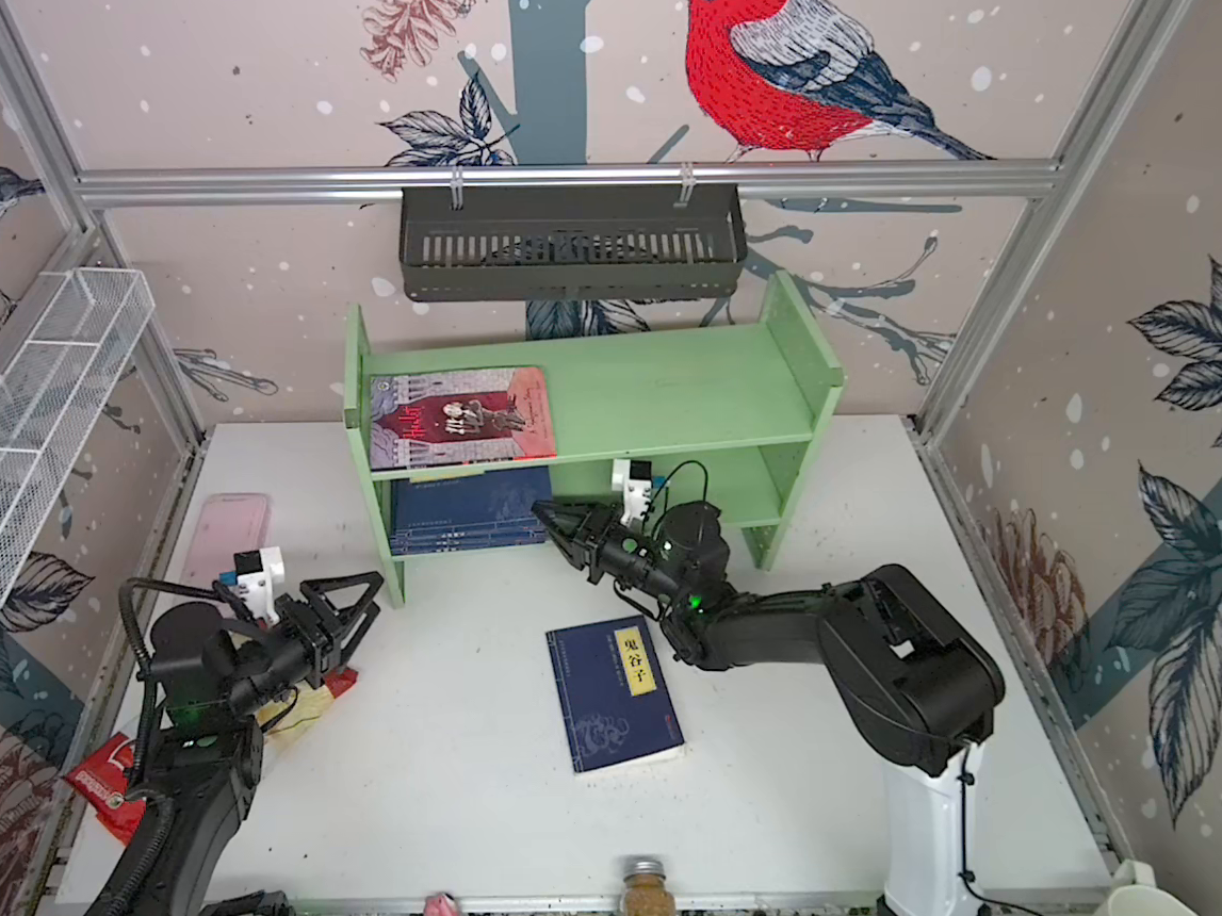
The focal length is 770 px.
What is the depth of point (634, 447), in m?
0.823
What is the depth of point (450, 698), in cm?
93.4
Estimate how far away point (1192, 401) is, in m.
0.760
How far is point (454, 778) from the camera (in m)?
0.885
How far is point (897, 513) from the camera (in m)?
1.124
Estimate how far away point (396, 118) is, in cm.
91.4
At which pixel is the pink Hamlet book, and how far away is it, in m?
(418, 418), 0.847 m
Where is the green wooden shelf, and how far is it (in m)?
(712, 415), 0.871 m
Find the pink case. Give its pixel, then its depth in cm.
(226, 524), 107.6 cm
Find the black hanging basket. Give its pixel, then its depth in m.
(582, 242), 1.071 m
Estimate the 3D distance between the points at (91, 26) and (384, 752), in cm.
86.3
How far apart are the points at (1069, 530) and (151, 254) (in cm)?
125.8
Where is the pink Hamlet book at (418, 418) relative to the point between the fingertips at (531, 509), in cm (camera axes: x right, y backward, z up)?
-12.4, 5.5, 10.1
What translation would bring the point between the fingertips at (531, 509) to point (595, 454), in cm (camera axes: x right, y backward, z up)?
6.7, 7.9, 6.1
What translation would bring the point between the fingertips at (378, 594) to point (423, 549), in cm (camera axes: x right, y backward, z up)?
3.1, -11.8, 3.9
